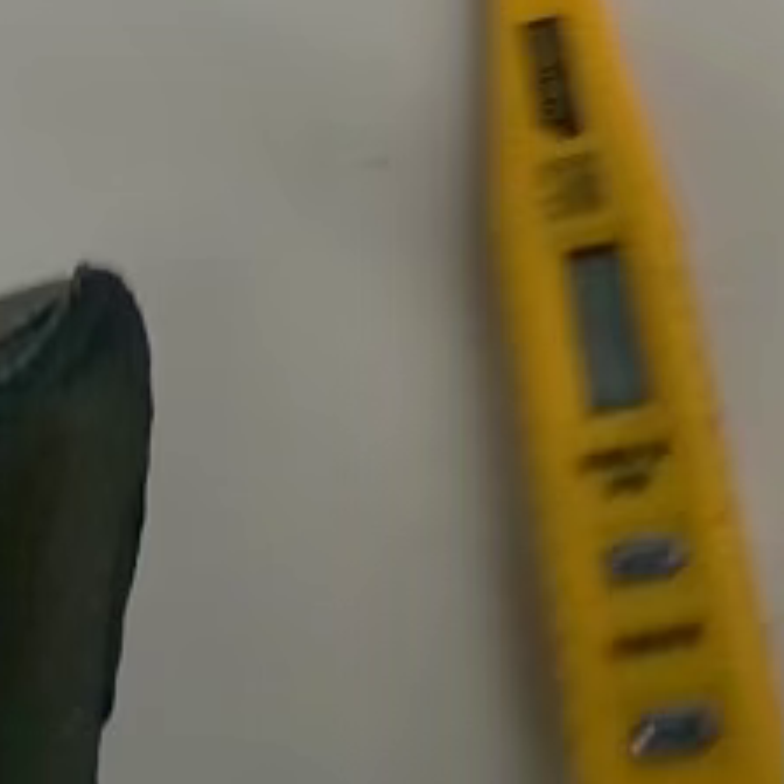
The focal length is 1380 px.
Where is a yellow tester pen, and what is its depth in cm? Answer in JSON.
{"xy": [677, 757], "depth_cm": 11.4}
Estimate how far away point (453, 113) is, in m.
0.142
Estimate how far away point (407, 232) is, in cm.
13.7
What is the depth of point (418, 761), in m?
0.115
